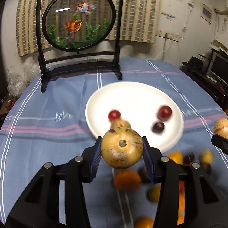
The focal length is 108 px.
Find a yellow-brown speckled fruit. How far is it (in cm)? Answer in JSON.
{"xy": [121, 148], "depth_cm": 9.5}
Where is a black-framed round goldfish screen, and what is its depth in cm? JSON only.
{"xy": [79, 24], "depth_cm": 29.5}
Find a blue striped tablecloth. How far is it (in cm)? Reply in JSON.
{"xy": [42, 140], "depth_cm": 20.4}
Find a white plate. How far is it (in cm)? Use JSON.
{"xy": [135, 94], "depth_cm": 34.8}
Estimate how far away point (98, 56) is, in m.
0.993
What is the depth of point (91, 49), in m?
0.923
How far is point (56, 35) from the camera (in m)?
0.291
